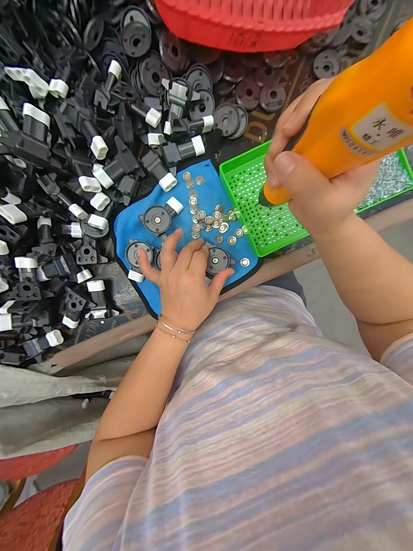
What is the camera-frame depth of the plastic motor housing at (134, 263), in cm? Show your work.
Edges: (139, 241), (139, 282)
True size across the view: about 6.7 cm
Size in pixels = 282 - 241 = 41 px
Focal length: about 190 px
Depth = focal length * true size / size in pixels = 190 * 6.7 / 41 = 31.0 cm
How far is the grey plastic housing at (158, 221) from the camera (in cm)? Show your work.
Edges: (172, 196), (150, 232)
True size across the view: about 6.7 cm
Size in pixels = sqrt((172 - 150)^2 + (232 - 196)^2) = 42 px
Depth = focal length * true size / size in pixels = 190 * 6.7 / 42 = 30.3 cm
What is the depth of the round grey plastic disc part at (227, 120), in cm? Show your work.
Edges: (225, 103), (225, 137)
True size across the view: about 5.2 cm
Size in pixels = 137 - 103 = 34 px
Depth = focal length * true size / size in pixels = 190 * 5.2 / 34 = 29.1 cm
